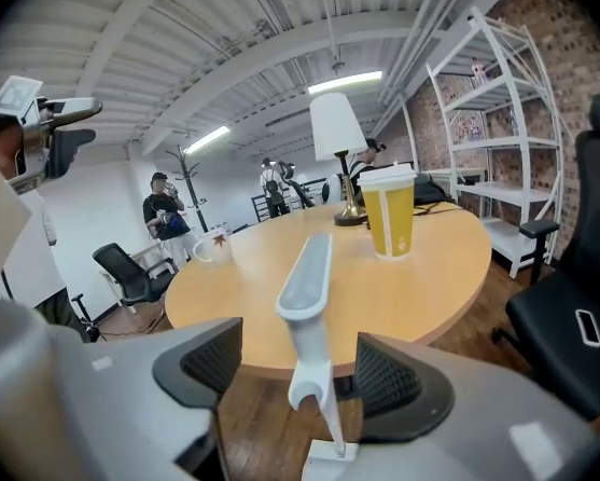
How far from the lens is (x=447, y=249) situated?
0.205 m

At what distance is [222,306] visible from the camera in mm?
221

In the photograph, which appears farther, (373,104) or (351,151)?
(373,104)

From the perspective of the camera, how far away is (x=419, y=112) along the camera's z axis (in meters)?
2.155

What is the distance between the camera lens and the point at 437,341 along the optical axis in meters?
0.602

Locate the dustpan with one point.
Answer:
[307,286]

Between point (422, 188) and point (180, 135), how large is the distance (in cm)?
429.6

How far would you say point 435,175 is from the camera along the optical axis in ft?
5.540

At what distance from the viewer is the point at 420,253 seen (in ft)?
0.724

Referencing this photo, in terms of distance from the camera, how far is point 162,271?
2705 millimetres

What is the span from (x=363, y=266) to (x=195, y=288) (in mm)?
335

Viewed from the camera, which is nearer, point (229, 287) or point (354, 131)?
point (229, 287)

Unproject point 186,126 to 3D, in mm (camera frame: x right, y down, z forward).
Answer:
(-2384, -2418, 2589)

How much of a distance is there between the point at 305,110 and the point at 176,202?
3297mm

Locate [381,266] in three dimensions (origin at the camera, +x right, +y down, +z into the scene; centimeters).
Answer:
(12.1, 3.9, 22.2)

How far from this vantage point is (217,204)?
4507 millimetres

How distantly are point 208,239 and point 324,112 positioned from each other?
448mm

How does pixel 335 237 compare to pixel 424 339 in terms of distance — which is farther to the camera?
pixel 335 237
